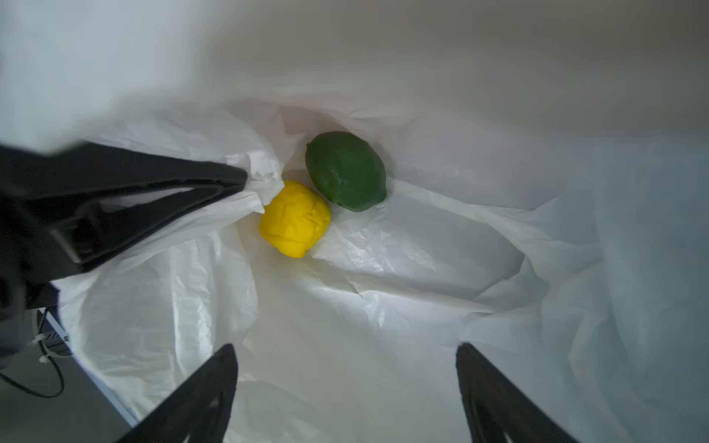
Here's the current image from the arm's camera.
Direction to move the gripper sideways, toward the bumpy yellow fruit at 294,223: left.
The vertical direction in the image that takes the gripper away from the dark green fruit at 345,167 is down.
